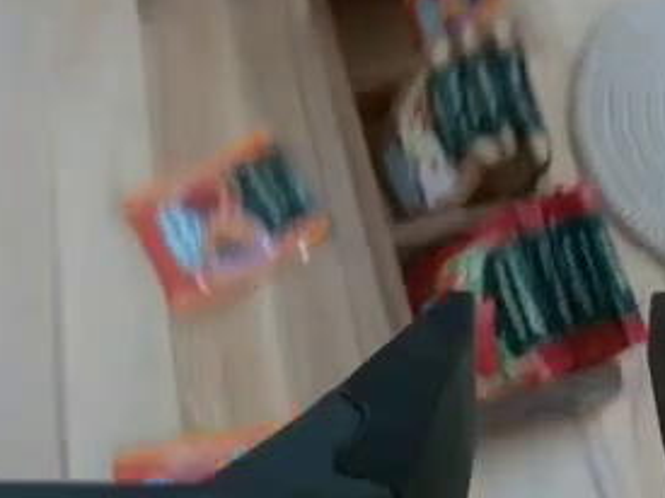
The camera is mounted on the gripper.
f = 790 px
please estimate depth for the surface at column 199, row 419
13.5in
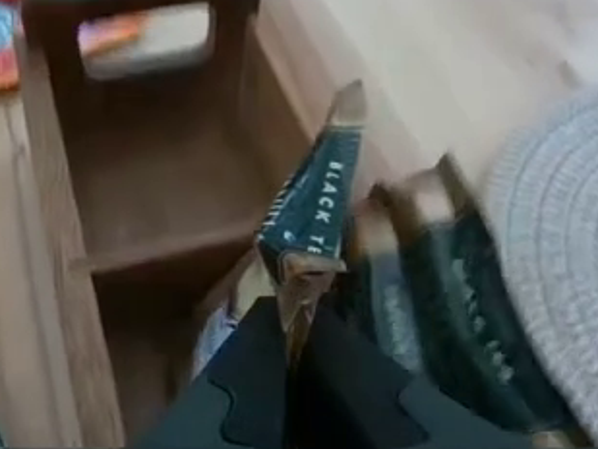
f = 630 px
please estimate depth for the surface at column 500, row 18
11.5in
